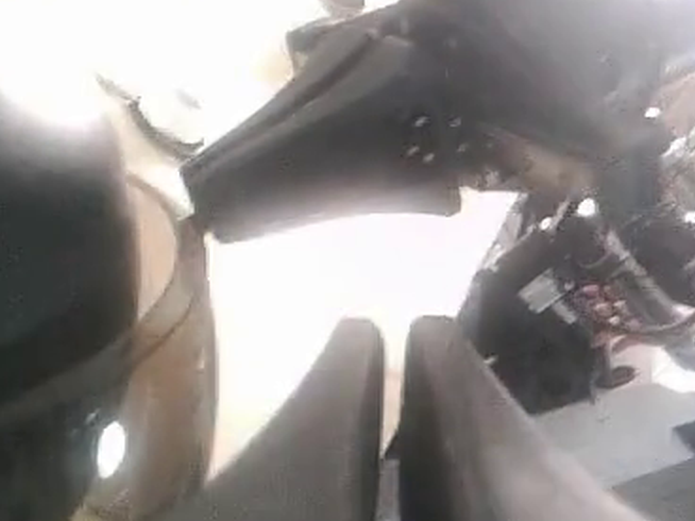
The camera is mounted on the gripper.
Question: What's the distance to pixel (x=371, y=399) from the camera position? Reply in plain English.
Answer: From where the picture was taken, pixel (x=371, y=399) is about 9.7 centimeters away.

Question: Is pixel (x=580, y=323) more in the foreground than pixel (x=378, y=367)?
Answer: no

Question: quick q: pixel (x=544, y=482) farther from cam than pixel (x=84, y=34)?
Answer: no

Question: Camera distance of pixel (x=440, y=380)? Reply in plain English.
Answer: The camera is separated from pixel (x=440, y=380) by 9.9 centimeters.

